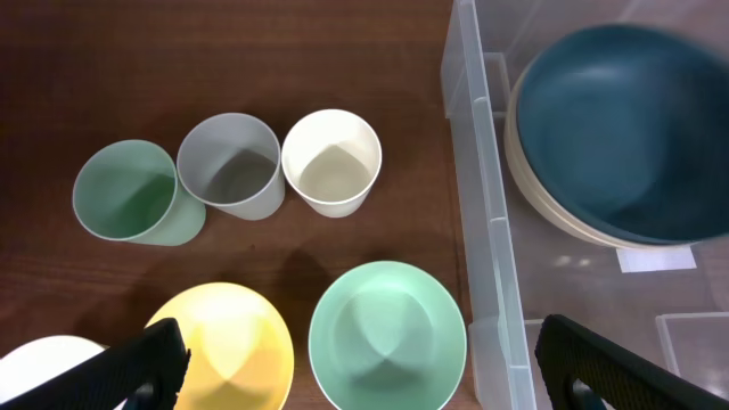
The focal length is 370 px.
[request] camera to the spot at pixel (449, 171) distance pls
a) 179 mm
b) 372 mm
c) 772 mm
[reply] b) 372 mm
[request] am i right that the spot at pixel (501, 42) is further from camera than the spot at pixel (403, 276)
a) No
b) Yes
[reply] b) Yes
[request] What's the depth of the spot at pixel (30, 206) in this frame?
a) 77 mm
b) 165 mm
c) 351 mm
[reply] c) 351 mm
[request] The spot at pixel (478, 124) vs the spot at pixel (100, 328), which is nearer the lens?
a) the spot at pixel (100, 328)
b) the spot at pixel (478, 124)
[reply] b) the spot at pixel (478, 124)
[request] What's the depth of the spot at pixel (698, 23) in this frame?
a) 329 mm
b) 637 mm
[reply] a) 329 mm
